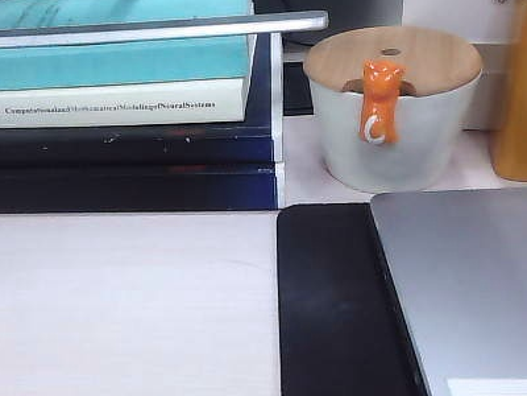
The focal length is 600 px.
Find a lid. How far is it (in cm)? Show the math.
Pixel: (440, 62)
Edges: (309, 54), (481, 65)
Apparent size = √((481 - 309)² + (65 - 54)²) = 172 px
Physical size ≈ 10.2 cm
Depth = focal length × physical size / apparent size = 600 × 10.2 / 172 = 35.6 cm
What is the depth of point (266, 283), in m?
0.328
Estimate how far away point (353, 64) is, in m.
0.370
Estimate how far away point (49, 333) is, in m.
0.311
